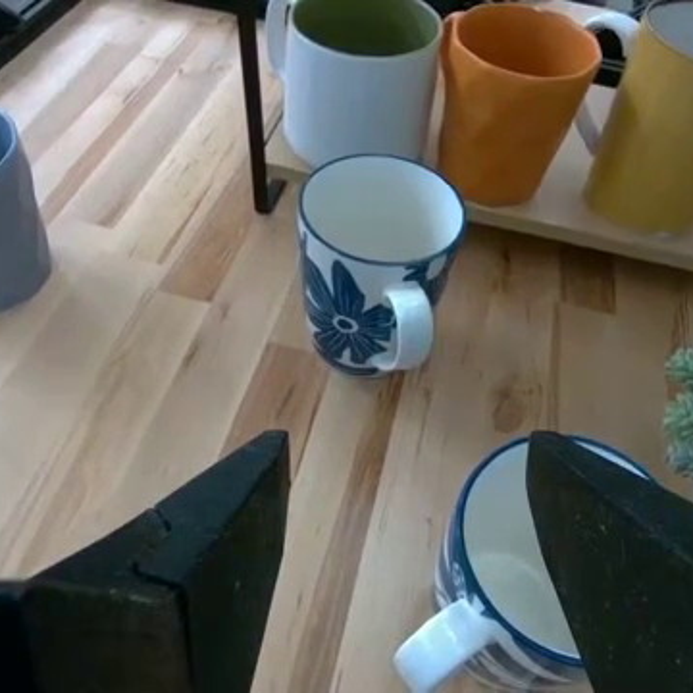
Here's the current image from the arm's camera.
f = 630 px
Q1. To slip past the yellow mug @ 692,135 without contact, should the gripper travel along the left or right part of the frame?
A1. Left.

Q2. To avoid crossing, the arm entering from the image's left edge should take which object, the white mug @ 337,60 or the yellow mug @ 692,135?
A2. The white mug.

